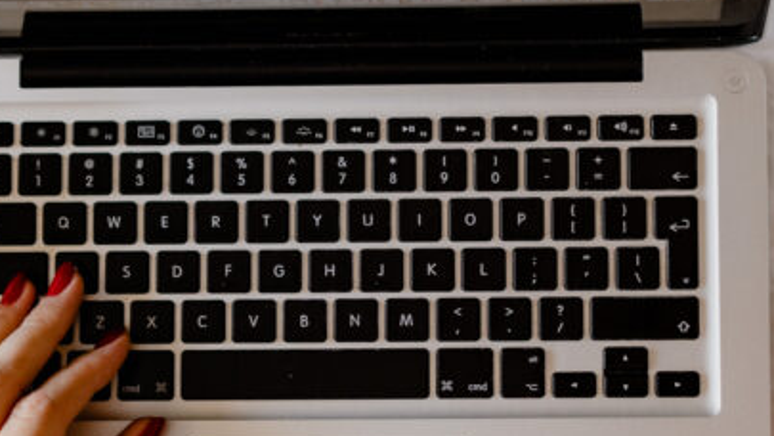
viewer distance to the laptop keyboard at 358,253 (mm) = 553
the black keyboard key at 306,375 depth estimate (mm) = 552
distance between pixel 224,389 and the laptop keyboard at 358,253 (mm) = 70
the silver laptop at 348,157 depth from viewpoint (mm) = 557
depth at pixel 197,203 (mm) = 557
